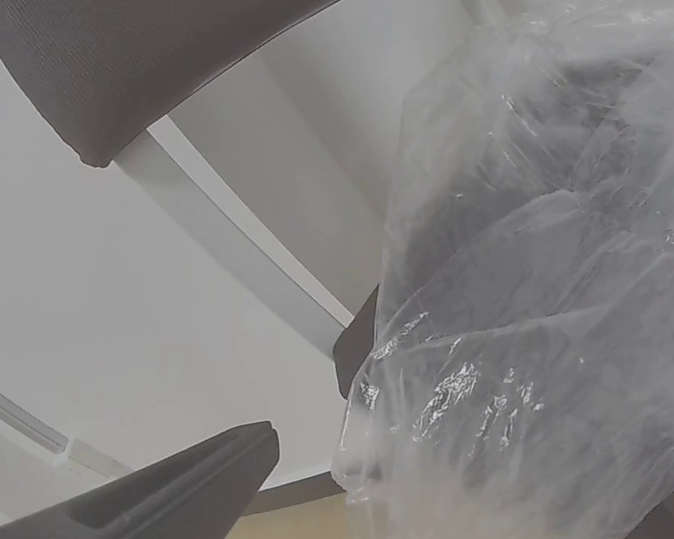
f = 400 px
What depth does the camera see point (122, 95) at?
7.3 in

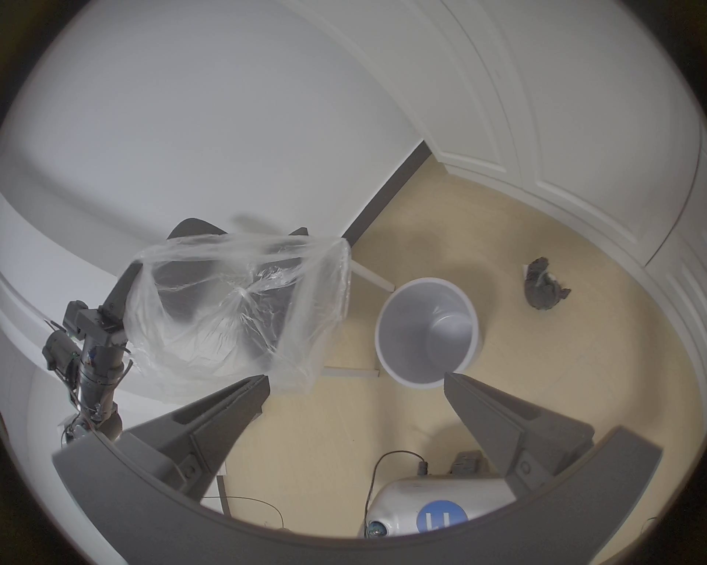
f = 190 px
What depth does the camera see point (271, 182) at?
27.8 in

